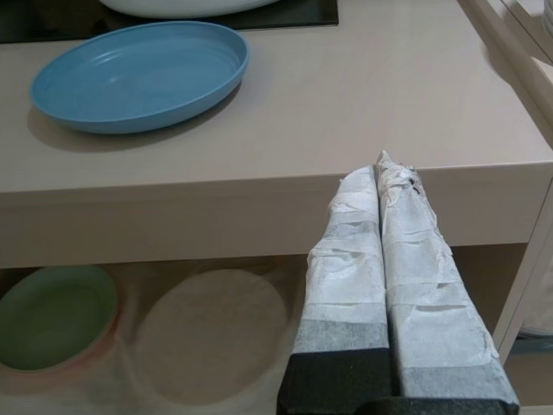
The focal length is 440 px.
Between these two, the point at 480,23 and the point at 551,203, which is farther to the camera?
the point at 480,23

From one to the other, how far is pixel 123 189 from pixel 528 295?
1.250 feet

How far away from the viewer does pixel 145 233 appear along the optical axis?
1.163ft

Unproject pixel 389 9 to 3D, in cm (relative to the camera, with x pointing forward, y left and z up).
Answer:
(49.2, -13.0, 22.9)

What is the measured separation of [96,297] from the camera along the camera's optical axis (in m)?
0.773

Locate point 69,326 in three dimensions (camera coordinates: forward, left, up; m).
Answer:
(0.746, 0.319, -0.186)

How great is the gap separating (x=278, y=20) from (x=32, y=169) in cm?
28.9

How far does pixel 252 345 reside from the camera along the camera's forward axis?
0.661 m

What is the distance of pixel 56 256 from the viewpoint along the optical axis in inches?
15.07

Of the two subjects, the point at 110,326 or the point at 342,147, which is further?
the point at 110,326

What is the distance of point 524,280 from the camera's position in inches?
15.52

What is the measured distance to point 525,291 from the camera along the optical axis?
0.407 m

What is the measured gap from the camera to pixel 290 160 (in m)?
0.317

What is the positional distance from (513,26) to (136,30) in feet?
1.212

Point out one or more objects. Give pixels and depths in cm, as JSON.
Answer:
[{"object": "green plate", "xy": [52, 315], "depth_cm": 76.3}]

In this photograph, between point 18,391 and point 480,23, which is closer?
point 480,23

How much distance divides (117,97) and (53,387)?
48.4 centimetres

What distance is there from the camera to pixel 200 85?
1.338 feet
